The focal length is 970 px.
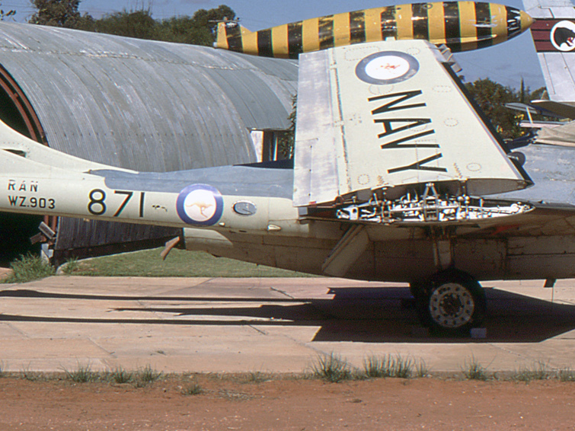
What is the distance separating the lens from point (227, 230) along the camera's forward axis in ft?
44.5

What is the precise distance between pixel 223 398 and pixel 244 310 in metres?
5.98

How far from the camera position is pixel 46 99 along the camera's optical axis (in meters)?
20.9

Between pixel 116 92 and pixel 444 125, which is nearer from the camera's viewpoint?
pixel 444 125

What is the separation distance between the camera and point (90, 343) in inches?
498

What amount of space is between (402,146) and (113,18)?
72864 millimetres

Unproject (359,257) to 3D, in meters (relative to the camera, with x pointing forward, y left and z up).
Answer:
(13.14, -0.99, -0.58)

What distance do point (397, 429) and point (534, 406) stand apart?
162 cm

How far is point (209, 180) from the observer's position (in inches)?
541

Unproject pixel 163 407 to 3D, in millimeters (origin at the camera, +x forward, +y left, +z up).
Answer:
(9248, 1168, -1819)

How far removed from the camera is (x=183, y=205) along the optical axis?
13369 mm

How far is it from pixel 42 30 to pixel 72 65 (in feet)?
8.95

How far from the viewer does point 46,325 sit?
14.0 meters

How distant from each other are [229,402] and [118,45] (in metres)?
19.9

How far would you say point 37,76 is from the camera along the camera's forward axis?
21.5m

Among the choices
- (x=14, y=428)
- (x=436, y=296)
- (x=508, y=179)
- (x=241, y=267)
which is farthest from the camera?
(x=241, y=267)

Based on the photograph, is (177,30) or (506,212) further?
(177,30)

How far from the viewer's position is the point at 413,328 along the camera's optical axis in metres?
13.7

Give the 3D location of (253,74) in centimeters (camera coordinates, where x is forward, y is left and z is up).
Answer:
(3230, 112, 469)

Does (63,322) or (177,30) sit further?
(177,30)

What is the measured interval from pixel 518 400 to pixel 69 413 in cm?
429

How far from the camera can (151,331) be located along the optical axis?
1355 cm

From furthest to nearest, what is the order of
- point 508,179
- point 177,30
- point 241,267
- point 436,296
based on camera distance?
point 177,30 → point 241,267 → point 436,296 → point 508,179
